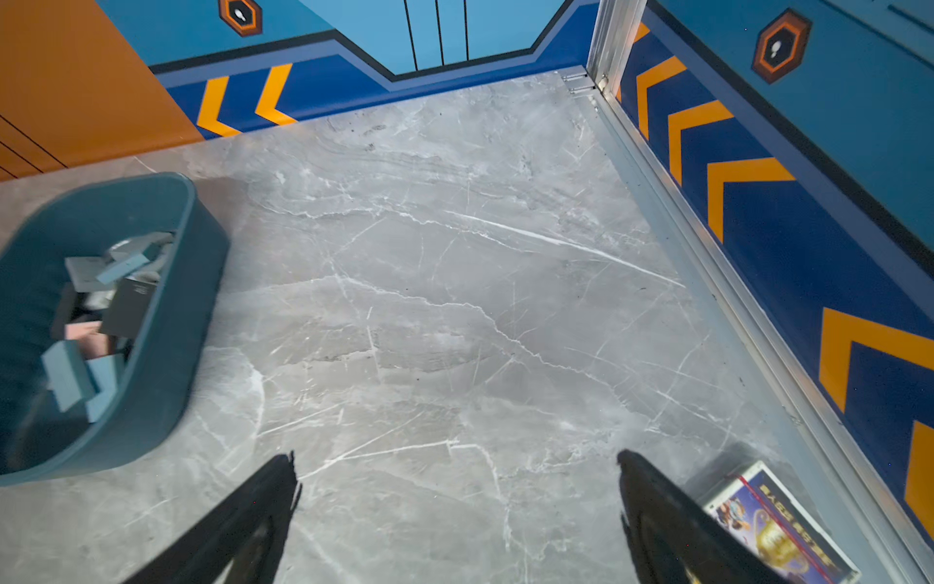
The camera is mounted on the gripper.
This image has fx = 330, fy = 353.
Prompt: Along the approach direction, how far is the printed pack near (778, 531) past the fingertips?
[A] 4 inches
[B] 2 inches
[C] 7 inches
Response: B

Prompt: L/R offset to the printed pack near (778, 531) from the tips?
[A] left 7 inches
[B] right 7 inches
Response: B

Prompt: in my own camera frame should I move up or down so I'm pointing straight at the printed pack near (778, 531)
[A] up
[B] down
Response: B

